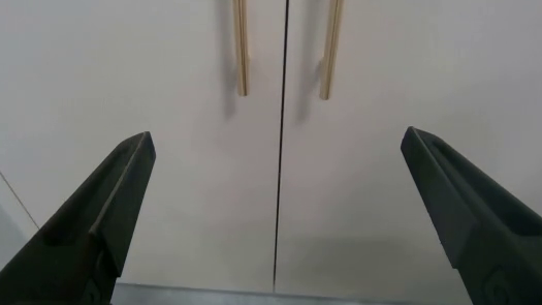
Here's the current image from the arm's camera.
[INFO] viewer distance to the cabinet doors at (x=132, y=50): 0.319m
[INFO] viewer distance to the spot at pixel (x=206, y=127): 0.383m
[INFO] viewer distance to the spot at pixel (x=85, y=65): 0.329m
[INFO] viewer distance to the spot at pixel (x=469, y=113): 0.369m
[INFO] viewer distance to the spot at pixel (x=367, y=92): 0.352m
